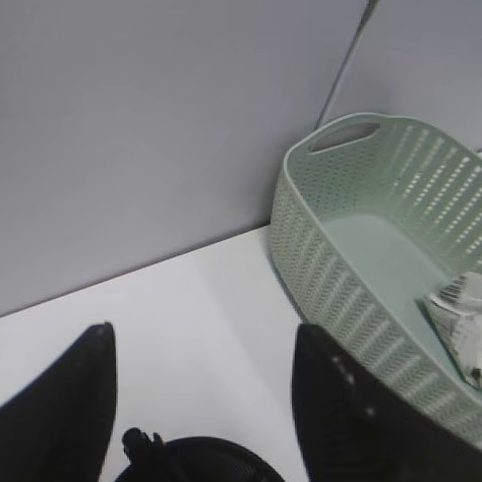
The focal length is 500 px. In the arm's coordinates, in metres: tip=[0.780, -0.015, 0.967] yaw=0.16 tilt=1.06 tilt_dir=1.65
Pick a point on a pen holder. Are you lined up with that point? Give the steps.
Pen holder: pixel (203, 469)
Where the gripper would land if lowered straight down: (165, 465)
Gap right in the image ≈ 0.018 m
Gap up in the image ≈ 0.002 m
Image right, in the arm's axes = (cos(yaw), sin(yaw)) = (cos(0.16), sin(0.16)) = (0.987, 0.159)
Image up, in the arm's axes = (-sin(yaw), cos(yaw)) = (-0.159, 0.987)
Move = gap right · image right + gap up · image up = 0.018 · (0.987, 0.159) + 0.002 · (-0.159, 0.987) = (0.017, 0.005) m
Target = tip + move = (0.780, -0.015) + (0.017, 0.005) = (0.797, -0.010) m
Distance to move = √(0.017² + 0.005²) = 0.018 m
Lined up (within 0.02 m)? 0.018 < 0.02, so yes
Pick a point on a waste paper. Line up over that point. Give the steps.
Waste paper: pixel (473, 325)
Where the gripper would land if lowered straight down: (165, 465)
Gap right in the image ≈ 0.206 m
Gap up in the image ≈ 0.111 m
Image right, in the arm's axes = (cos(yaw), sin(yaw)) = (cos(0.16), sin(0.16)) = (0.987, 0.159)
Image up, in the arm's axes = (-sin(yaw), cos(yaw)) = (-0.159, 0.987)
Move = gap right · image right + gap up · image up = 0.206 · (0.987, 0.159) + 0.111 · (-0.159, 0.987) = (0.186, 0.142) m
Target = tip + move = (0.780, -0.015) + (0.186, 0.142) = (0.966, 0.127) m
Distance to move = √(0.186² + 0.142²) = 0.234 m
Lined up before the move (within 0.02 m)? 0.234 ≥ 0.02, so no
